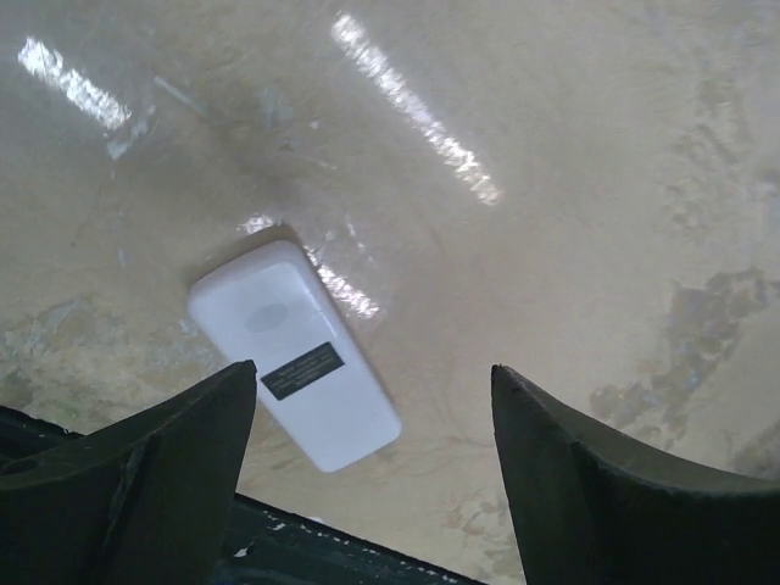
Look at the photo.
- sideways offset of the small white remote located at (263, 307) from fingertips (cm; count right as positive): -4.9
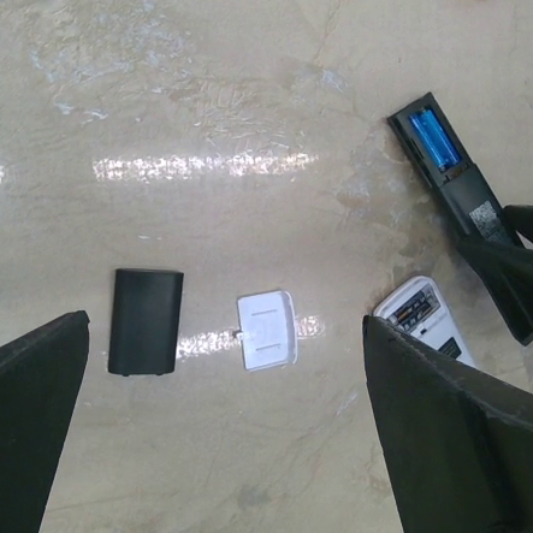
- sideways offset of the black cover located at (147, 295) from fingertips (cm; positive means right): -5.0
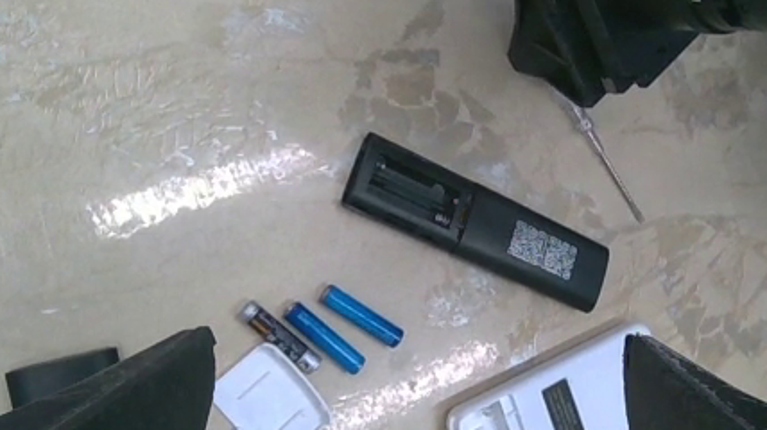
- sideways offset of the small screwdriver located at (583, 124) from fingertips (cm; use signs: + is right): 8.5
